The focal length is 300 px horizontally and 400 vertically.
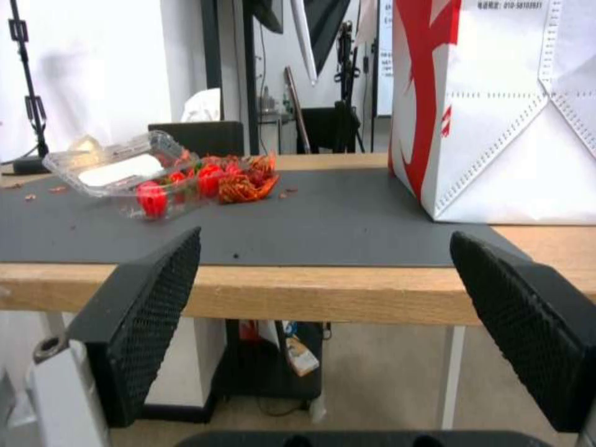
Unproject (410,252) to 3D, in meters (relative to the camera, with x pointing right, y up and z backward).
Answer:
(0.097, -0.019, -0.260)

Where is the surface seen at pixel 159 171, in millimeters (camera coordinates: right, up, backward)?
(-212, 60, -461)

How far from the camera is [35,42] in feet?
2.904

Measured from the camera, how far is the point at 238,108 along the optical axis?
1.243 meters

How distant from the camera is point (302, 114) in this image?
278.2cm

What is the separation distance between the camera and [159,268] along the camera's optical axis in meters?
0.089

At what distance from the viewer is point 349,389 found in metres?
1.310

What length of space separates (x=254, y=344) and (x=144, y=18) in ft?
3.439

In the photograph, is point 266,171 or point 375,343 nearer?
point 266,171

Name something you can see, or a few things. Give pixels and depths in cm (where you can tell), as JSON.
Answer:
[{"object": "clear plastic tray", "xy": [118, 171]}, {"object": "red-and-white takeout bag", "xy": [497, 123], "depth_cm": 29.1}]

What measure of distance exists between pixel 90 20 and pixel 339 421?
1.315 m

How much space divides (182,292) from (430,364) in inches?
61.81

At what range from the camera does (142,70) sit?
0.860 metres

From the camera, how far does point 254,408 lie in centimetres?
123.6

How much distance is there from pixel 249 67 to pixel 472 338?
1.466 meters

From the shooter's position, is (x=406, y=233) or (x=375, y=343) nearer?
(x=406, y=233)

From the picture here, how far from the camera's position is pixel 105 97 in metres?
0.904

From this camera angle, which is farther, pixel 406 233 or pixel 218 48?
pixel 218 48
